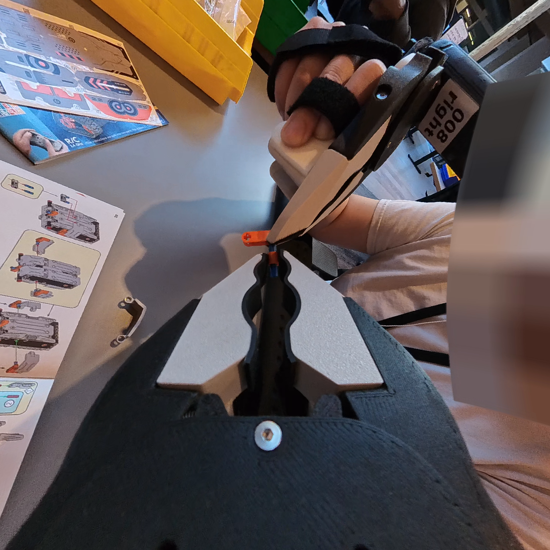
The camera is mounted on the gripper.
I'm wondering how far pixel (x=301, y=211) is from pixel (x=422, y=248).
[1] 19cm [2] 55cm [3] 94cm [4] 33cm
-> [4]
I'm checking: pixel (x=301, y=211) further than 30cm from the camera?
[1] Yes [2] No
-> [2]
Which is nearest the camera out of pixel (x=347, y=460) and pixel (x=408, y=66)?
[1] pixel (x=408, y=66) [2] pixel (x=347, y=460)
-> [2]
camera to pixel (x=422, y=248) distance pls
[1] 22cm [2] 63cm [3] 38cm
-> [3]
Estimate, in the real 3D scene, the distance from pixel (x=284, y=399) to pixel (x=408, y=66).
[1] 36cm [2] 167cm [3] 17cm [4] 78cm
-> [1]
how about pixel (x=274, y=327), is it farther than 10cm from the camera
[1] Yes [2] No
-> [1]
